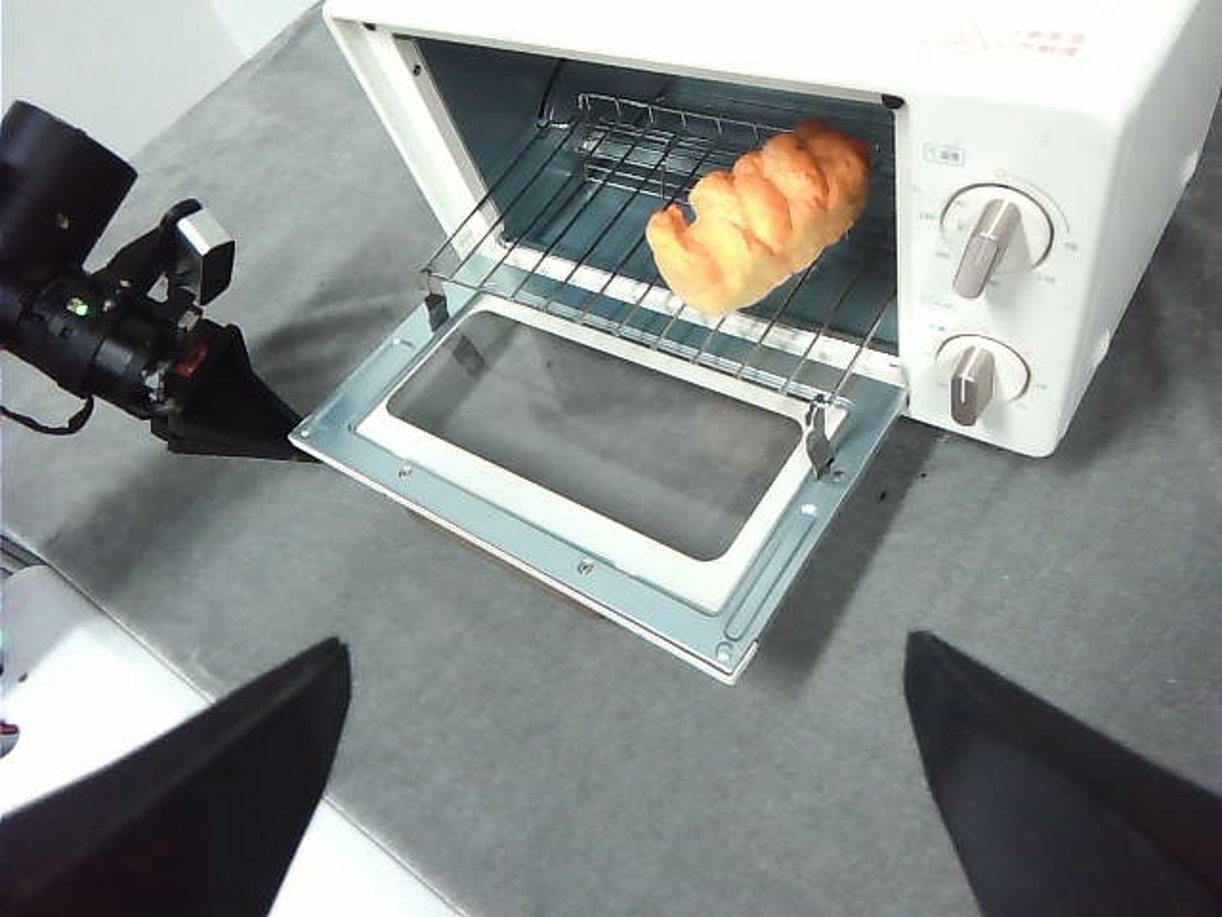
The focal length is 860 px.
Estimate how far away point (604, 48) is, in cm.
33.2
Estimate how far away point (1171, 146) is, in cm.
33.4
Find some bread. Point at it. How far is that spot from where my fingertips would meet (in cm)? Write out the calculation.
Where the fingertips would meet: pixel (633, 662), depth ≈ 12.3 cm
Bread: pixel (791, 195), depth ≈ 37.7 cm
Forward = object depth - fingertip depth = 37.7 - 12.3 = 25.4 cm
Right of the fingertips ≈ 7.1 cm
Down from the fingertips ≈ -14.3 cm
Total distance = sqrt(forward^2 + right^2 + down^2) = sqrt(25.4^2 + 7.1^2 + (-14.3)^2) = 30.0 cm
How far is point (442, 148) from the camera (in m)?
0.480
